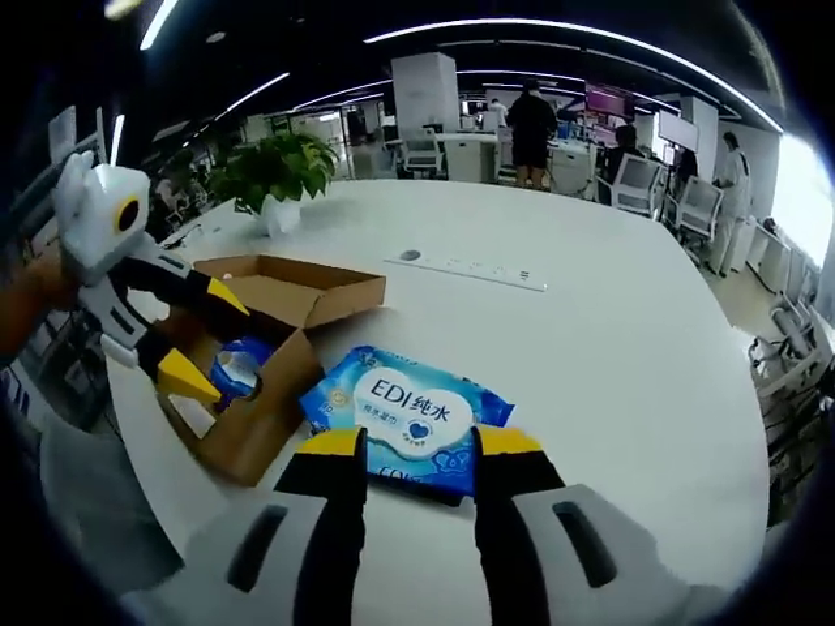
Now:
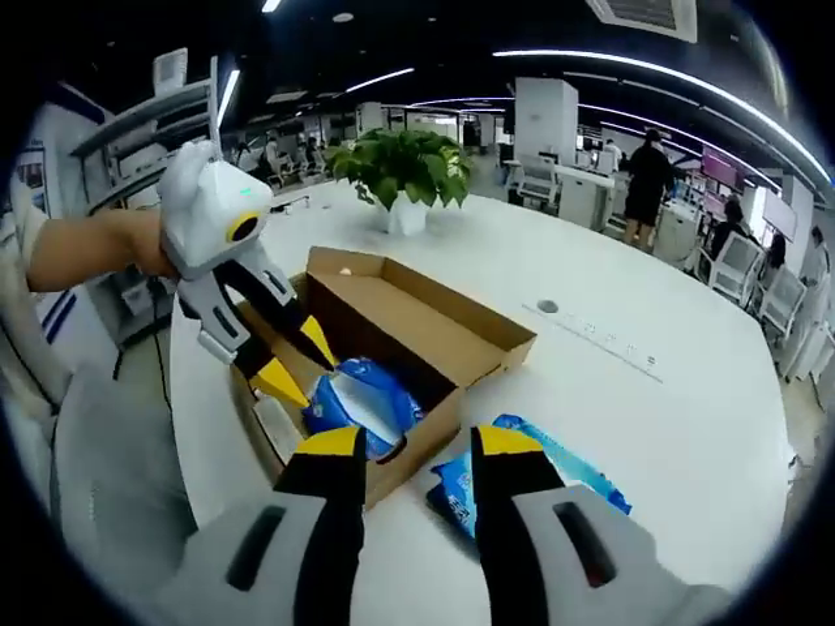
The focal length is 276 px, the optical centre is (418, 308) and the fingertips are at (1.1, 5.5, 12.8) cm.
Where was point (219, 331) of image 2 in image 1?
[118, 331]
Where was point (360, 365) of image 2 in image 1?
[240, 341]
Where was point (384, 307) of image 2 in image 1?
[257, 293]
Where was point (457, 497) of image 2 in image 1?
[320, 422]
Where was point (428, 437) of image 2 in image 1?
[281, 373]
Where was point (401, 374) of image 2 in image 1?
[274, 340]
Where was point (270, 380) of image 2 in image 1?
[174, 372]
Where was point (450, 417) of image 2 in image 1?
[302, 357]
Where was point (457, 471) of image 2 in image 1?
[317, 400]
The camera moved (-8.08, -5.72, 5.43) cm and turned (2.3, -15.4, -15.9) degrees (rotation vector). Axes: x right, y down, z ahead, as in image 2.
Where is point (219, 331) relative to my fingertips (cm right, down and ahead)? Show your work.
In image 1: (118, 331)
Lens distortion: too large to triangulate
Depth by eye ≈ 15.3 cm
Right of the camera ≈ -13.6 cm
Down from the camera ≈ 1.6 cm
Offset = (right, down, depth) − fingertips = (-13.6, 1.6, 15.3) − (1.1, 5.5, 12.8) = (-14.7, -3.9, 2.5) cm
Is that point where the fingertips would close? no
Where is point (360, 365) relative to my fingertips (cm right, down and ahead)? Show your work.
In image 1: (240, 341)
Lens distortion: too large to triangulate
Depth by eye ≈ 27.6 cm
Right of the camera ≈ -5.9 cm
Down from the camera ≈ 5.9 cm
Offset = (right, down, depth) − fingertips = (-5.9, 5.9, 27.6) − (1.1, 5.5, 12.8) = (-7.0, 0.4, 14.8) cm
Is that point where the fingertips would close? no
